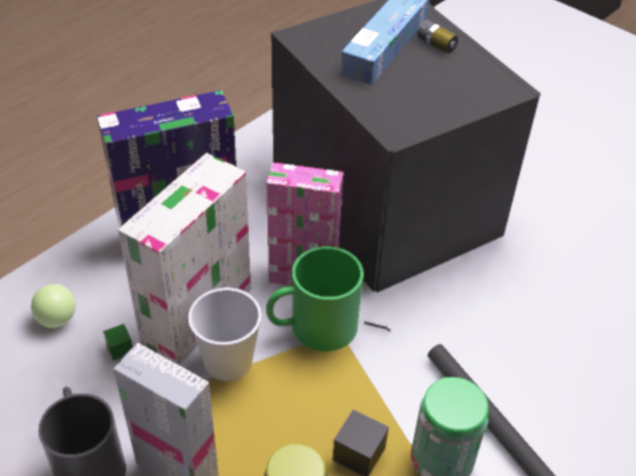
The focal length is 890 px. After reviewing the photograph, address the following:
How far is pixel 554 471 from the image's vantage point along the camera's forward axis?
3.383 feet

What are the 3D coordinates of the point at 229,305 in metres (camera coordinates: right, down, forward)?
(-0.111, 0.084, 1.103)

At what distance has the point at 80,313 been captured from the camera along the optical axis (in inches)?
46.26

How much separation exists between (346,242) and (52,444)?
1.564ft

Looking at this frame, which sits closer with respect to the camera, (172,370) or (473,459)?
(172,370)

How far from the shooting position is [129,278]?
40.95 inches

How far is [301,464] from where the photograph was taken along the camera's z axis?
0.86m

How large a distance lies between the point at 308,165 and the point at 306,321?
0.25 meters

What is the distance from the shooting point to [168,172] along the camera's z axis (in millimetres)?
1152

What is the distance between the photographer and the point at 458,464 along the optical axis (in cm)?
97.4

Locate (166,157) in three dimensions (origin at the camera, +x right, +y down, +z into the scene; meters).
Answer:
(-0.194, -0.103, 1.134)

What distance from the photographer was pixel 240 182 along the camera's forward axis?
1055 mm

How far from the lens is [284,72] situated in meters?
1.21

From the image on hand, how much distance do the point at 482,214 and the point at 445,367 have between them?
239 mm

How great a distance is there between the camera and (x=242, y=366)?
3.569 feet

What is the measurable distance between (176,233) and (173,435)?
0.22 metres

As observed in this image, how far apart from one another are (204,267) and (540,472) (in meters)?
0.46

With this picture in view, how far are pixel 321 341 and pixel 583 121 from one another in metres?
0.65

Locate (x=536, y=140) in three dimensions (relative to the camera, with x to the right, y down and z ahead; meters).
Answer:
(0.355, -0.159, 1.451)
